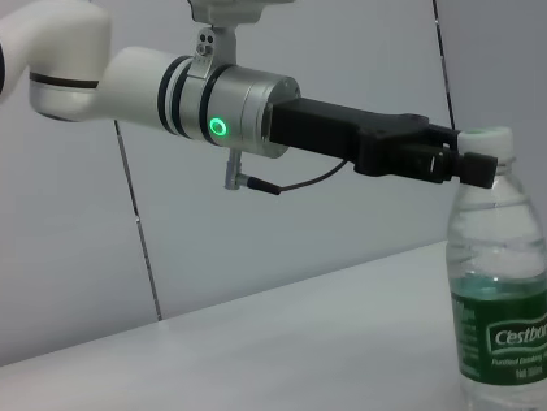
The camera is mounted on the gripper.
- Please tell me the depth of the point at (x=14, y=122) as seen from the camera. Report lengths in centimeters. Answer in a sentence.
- From where the picture was taken, the point at (x=14, y=122) is about 85.9 cm away.
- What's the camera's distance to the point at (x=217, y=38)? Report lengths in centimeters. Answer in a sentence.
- From where the picture was taken, the point at (x=217, y=38) is about 55.9 cm away.
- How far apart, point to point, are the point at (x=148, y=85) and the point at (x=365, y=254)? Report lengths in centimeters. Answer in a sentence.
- The segment joining the point at (x=148, y=85) and the point at (x=365, y=254) has a length of 48.2 cm.
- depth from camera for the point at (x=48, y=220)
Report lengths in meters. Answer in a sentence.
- Looking through the camera, the point at (x=48, y=220) is about 0.882 m away.
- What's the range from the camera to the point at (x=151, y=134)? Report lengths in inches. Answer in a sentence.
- The depth of the point at (x=151, y=134) is 35.3 in.
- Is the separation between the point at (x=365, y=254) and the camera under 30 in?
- No.
